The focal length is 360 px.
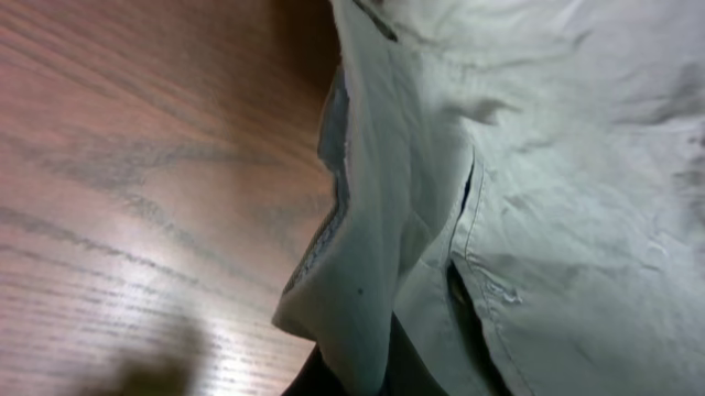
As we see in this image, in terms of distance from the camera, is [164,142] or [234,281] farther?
[234,281]

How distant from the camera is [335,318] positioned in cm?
7.9

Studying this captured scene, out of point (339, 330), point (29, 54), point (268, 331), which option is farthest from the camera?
point (268, 331)

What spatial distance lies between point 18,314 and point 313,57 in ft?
0.685

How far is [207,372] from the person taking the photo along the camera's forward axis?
0.216 m

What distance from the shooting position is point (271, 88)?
8.26 inches

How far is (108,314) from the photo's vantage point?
0.195 meters

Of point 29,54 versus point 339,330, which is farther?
point 29,54

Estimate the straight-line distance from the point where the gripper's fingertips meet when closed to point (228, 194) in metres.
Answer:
0.139

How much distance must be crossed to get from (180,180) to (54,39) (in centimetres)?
8.8

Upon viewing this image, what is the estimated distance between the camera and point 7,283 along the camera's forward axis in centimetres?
17.8

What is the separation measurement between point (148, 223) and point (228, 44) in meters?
0.109

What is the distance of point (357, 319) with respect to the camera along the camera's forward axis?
7.8cm

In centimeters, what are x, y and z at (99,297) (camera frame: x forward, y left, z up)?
(19.2, 13.9, -5.4)

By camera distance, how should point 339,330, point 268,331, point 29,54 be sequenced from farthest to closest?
point 268,331, point 29,54, point 339,330

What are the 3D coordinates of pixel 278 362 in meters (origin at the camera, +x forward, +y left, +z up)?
(0.231, 0.050, -0.107)

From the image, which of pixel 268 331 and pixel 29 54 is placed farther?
pixel 268 331

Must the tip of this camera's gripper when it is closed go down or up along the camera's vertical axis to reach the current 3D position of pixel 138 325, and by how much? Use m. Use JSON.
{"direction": "down", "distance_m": 0.038}

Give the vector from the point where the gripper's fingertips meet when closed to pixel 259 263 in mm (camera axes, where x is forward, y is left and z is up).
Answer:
(124, 58, -6)

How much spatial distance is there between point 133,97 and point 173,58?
0.096 feet

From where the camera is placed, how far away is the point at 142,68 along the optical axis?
18.7 cm

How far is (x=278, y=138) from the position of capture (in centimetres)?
21.4

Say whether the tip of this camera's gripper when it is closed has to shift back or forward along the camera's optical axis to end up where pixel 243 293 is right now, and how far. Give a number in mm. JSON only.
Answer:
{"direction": "forward", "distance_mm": 123}

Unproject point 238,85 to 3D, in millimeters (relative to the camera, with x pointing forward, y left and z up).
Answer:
(204, 67, 65)

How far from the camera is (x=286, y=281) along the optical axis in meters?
0.226

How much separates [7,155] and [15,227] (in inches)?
1.39

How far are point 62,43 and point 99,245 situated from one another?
0.103 meters
